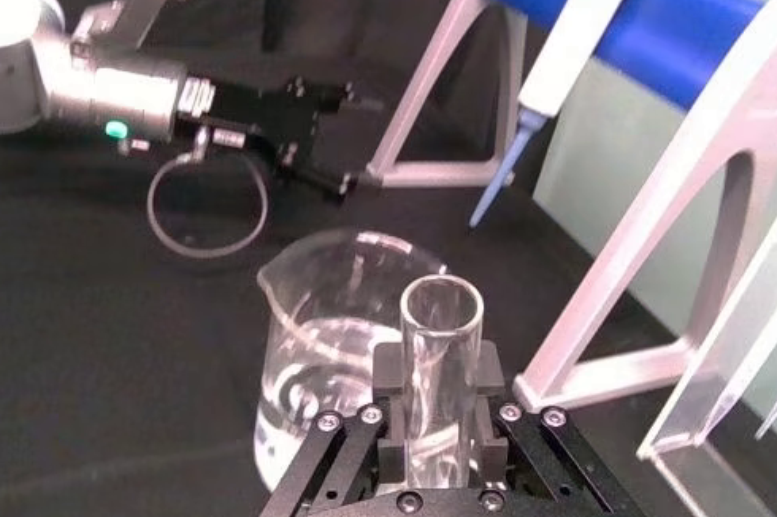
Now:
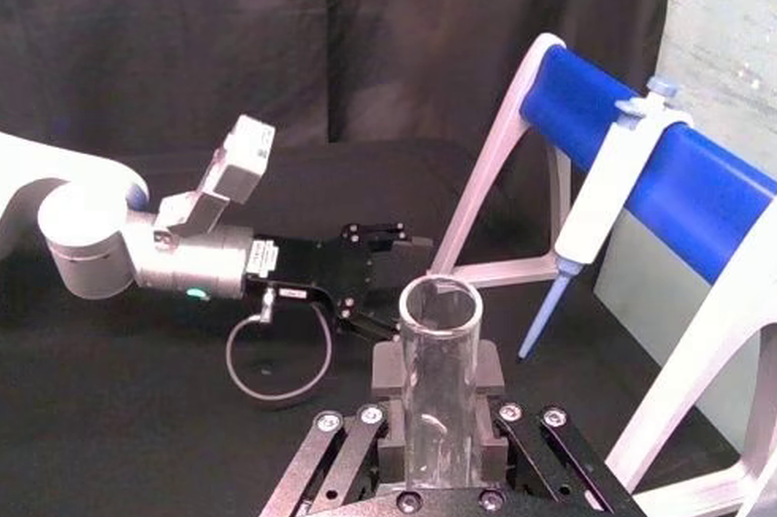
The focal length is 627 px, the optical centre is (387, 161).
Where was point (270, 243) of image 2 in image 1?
[206, 82]
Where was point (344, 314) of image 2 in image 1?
[286, 161]
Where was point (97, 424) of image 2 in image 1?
out of view
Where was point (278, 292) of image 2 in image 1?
[212, 134]
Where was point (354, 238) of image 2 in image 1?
[299, 92]
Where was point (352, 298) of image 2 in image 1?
[296, 144]
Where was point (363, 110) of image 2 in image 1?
[301, 22]
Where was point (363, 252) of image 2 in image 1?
[309, 108]
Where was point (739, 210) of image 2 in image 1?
[718, 35]
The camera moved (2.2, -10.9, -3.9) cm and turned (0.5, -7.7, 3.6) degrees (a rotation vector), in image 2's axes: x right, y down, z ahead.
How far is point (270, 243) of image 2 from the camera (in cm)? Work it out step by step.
In image 1: (206, 82)
Lens distortion: small
Without the rotation = (206, 82) rotated by (-0.5, 7.7, -3.6) degrees = (290, 98)
Disparity in y = 98 - 243 = -145 px
Pixels from centre = 98 - 161 = -63 px
Depth = (focal length * move down - pixels from centre * move ahead) / disparity = (627 * (-10.9) - (-63) * (-3.9)) / (-145) = (-6834.3 - 245.7) / (-145) = -7080 / (-145) = 48.8 cm
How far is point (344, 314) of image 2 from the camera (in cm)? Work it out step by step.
In image 1: (286, 161)
Lens distortion: small
Without the rotation = (286, 161) rotated by (-0.5, 7.7, -3.6) degrees = (371, 170)
Disparity in y = 170 - 314 = -144 px
Pixels from centre = 170 - 161 = 9 px
Depth = (focal length * move down - pixels from centre * move ahead) / disparity = (627 * (-10.9) - 9 * (-3.9)) / (-144) = (-6834.3 - (-35.1)) / (-144) = -6799.2 / (-144) = 47.2 cm
